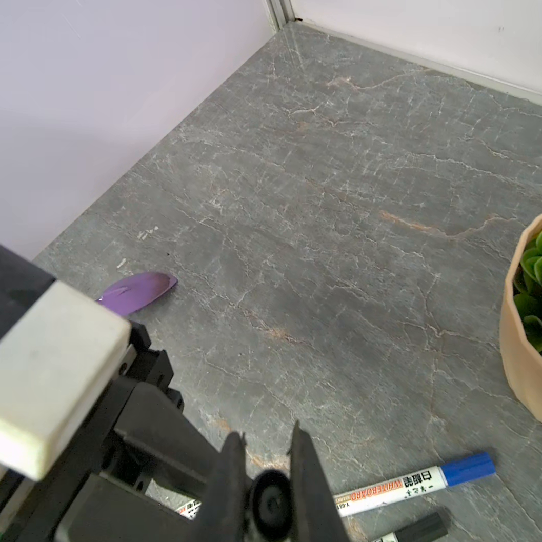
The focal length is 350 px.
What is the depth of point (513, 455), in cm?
25.1
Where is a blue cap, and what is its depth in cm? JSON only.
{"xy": [475, 467], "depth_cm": 24.7}
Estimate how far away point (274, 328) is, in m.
0.367
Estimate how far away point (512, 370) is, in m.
0.228
